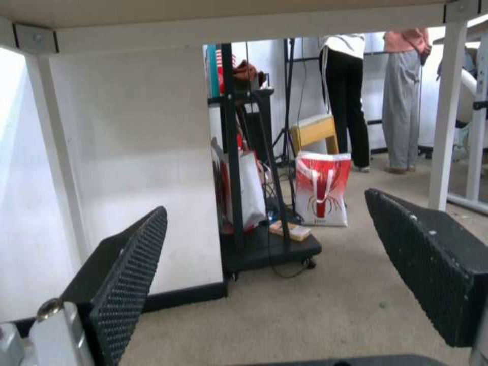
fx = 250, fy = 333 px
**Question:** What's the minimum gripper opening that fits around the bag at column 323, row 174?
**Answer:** 0.254 metres

